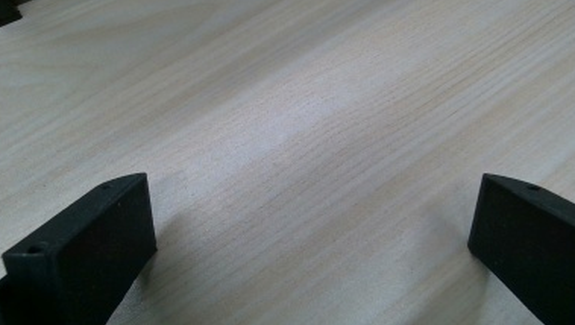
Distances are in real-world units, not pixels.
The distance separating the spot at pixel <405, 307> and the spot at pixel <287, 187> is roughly 2.3 in.
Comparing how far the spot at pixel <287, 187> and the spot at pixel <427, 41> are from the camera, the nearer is the spot at pixel <287, 187>.
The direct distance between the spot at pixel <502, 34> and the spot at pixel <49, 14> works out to 9.3 in.
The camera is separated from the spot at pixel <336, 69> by 6.2 in.
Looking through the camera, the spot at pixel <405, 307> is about 4.3 in away.
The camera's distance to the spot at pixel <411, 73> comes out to 6.2 in.
